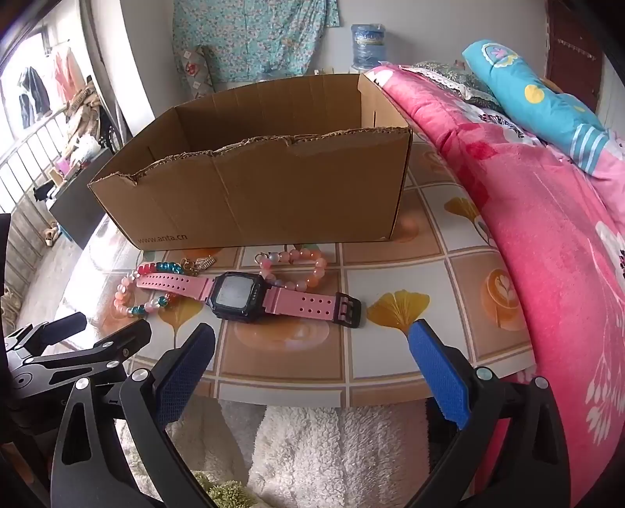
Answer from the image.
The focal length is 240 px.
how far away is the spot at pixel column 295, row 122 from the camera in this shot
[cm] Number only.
34.2
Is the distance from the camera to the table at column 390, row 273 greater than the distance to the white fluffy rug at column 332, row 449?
Yes
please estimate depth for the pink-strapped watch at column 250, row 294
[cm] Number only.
18.4
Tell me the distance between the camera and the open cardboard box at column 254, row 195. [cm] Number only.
18.2
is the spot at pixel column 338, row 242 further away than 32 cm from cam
No
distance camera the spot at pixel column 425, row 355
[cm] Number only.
8.3
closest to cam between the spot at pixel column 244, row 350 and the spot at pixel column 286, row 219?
spot at pixel column 244, row 350
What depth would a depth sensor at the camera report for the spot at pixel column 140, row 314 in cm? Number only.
19.8
